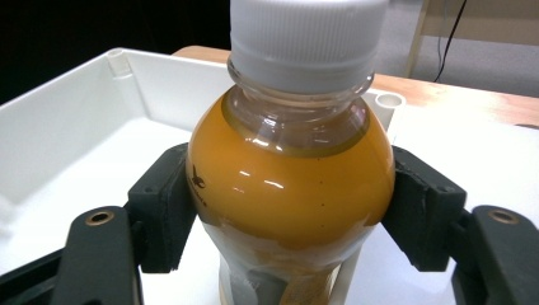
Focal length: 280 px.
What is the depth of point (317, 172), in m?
0.065
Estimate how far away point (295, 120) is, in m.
0.064
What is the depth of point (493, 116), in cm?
30.5
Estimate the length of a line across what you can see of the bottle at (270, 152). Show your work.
Physical size ~ 5.6 cm
Edges: (188, 152), (390, 152)
Size in the image = 390 - 188 = 202 px
